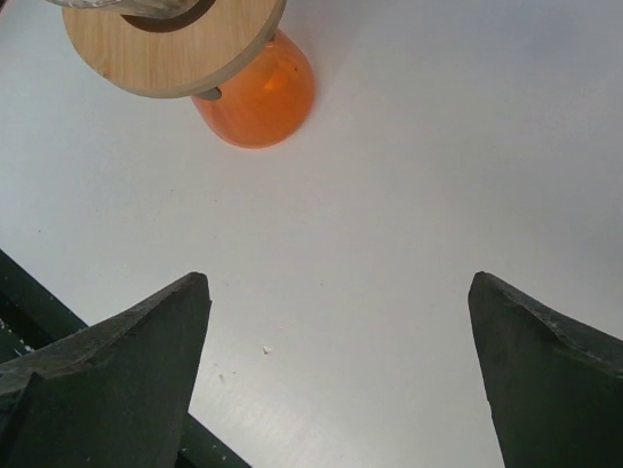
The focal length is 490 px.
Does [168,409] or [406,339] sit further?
[406,339]

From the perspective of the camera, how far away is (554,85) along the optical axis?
337mm

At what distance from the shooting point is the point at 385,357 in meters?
0.339

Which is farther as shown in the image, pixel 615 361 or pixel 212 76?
pixel 212 76

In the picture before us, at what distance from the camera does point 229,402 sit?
0.360 meters

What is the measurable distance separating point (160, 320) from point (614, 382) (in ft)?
0.289

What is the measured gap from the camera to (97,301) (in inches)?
15.53

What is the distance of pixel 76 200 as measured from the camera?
0.411 metres

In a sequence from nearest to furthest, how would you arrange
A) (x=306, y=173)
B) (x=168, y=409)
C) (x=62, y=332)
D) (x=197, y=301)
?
(x=168, y=409)
(x=197, y=301)
(x=306, y=173)
(x=62, y=332)

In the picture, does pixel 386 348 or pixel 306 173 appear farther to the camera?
pixel 306 173

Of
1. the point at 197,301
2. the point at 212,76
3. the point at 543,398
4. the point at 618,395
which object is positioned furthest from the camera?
the point at 212,76

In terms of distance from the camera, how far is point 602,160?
0.323 metres

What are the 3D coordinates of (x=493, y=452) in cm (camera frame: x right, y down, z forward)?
(11.9, 14.3, 31.6)

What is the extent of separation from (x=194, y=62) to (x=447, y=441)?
27.7 centimetres

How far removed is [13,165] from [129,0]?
29.0cm

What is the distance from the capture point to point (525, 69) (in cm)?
34.3

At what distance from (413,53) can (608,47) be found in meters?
0.138

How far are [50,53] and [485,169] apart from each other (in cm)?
37.7

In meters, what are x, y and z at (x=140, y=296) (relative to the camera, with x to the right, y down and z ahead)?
(-0.130, 0.048, 0.387)

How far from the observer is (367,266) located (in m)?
0.350

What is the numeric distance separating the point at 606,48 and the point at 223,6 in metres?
0.269

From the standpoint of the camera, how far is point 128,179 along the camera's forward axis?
0.402 meters

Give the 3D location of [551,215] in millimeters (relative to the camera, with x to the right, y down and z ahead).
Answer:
(164, -12, 326)
